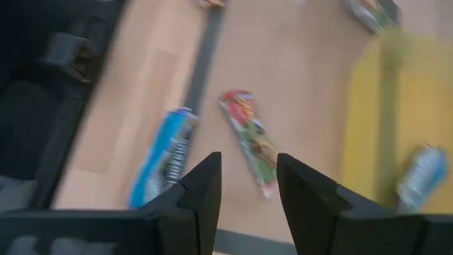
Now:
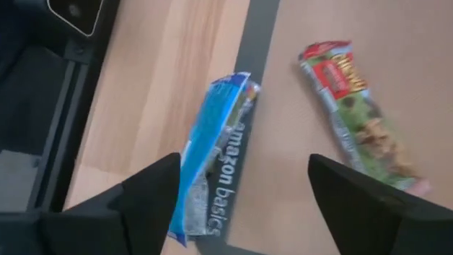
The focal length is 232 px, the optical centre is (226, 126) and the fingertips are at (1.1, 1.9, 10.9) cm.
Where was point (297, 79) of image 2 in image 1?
[218, 112]
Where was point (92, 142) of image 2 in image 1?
[81, 154]
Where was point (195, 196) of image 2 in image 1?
[152, 183]
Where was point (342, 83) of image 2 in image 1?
[243, 115]
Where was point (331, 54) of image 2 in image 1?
[238, 98]
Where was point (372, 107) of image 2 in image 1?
[260, 128]
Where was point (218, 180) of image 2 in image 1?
[168, 175]
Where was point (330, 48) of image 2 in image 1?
[238, 94]
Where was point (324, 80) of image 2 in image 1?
[234, 113]
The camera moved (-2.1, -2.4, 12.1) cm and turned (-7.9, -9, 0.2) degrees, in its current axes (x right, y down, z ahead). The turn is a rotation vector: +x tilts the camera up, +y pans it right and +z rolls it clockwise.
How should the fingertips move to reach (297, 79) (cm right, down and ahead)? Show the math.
Match in image 1: (218, 112)
Lens distortion: small
With the camera's turn undone = (218, 112) rotated by (7.9, 9, -0.2) degrees = (255, 79)
Parallax in x = 255 - 297 = -42 px
Pixels from centre = 255 - 226 = 29 px
Depth = (focal length * move right - pixels from centre * move ahead) / parallax = (232 * (-2.1) - 29 * 12.1) / (-42) = (-487.2 - 350.9) / (-42) = -838.1 / (-42) = 20.0 cm
Right of the camera = (x - centre x) * depth / focal length = (297 - 226) * 20.0 / 232 = 6.1 cm
Down from the camera = (y - centre y) * depth / focal length = (79 - 126) * 20.0 / 232 = -4.1 cm
Offset = (right, down, depth) - fingertips = (6.1, -4.1, 20.0) - (1.1, 1.9, 10.9) = (5.0, -6.0, 9.1) cm
Between the fingers? no
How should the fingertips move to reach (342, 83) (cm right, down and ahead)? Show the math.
Match in image 1: (243, 115)
Lens distortion: small
With the camera's turn undone = (243, 115) rotated by (7.9, 9, -0.2) degrees = (281, 82)
Parallax in x = 281 - 342 = -61 px
Pixels from centre = 281 - 226 = 55 px
Depth = (focal length * move right - pixels from centre * move ahead) / parallax = (232 * (-2.1) - 55 * 12.1) / (-61) = (-487.2 - 665.5) / (-61) = -1152.7 / (-61) = 18.9 cm
Right of the camera = (x - centre x) * depth / focal length = (342 - 226) * 18.9 / 232 = 9.4 cm
Down from the camera = (y - centre y) * depth / focal length = (83 - 126) * 18.9 / 232 = -3.5 cm
Offset = (right, down, depth) - fingertips = (9.4, -3.5, 18.9) - (1.1, 1.9, 10.9) = (8.3, -5.4, 8.0) cm
Between the fingers? no
